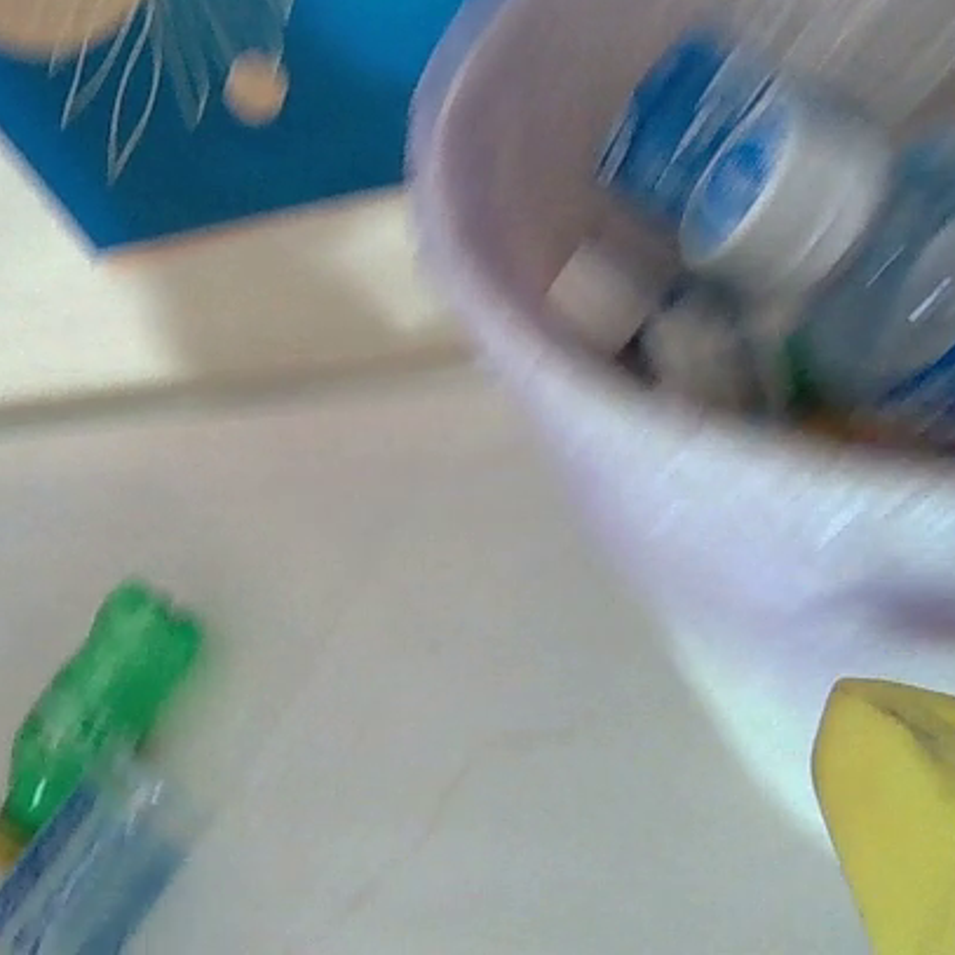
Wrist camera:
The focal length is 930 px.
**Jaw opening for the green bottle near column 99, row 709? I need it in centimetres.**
5.6 cm

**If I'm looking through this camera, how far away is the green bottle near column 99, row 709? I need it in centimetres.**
49.1 cm

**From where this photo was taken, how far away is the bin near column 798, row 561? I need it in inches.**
6.0 in

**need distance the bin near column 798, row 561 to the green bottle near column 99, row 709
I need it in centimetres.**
42.2 cm

